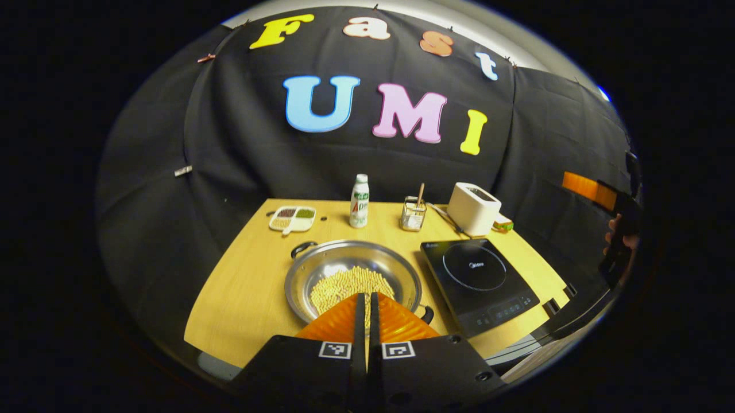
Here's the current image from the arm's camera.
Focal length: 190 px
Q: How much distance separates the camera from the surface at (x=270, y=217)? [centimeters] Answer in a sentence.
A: In this image, the depth of the surface at (x=270, y=217) is roughly 65.7 centimetres.
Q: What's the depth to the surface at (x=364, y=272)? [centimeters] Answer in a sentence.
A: From the look of it, the surface at (x=364, y=272) is 44.5 centimetres from the camera.
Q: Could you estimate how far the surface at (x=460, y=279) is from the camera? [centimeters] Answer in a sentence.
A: Measured from the camera, the surface at (x=460, y=279) is 38.7 centimetres away.
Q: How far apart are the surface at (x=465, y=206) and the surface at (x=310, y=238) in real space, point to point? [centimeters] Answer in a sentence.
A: The vector from the surface at (x=465, y=206) to the surface at (x=310, y=238) has a length of 59.1 centimetres.
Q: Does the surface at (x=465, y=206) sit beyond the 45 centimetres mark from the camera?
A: Yes.
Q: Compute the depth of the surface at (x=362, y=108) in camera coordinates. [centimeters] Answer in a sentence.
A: Relative to the camera, the surface at (x=362, y=108) sits at a depth of 69.8 centimetres.
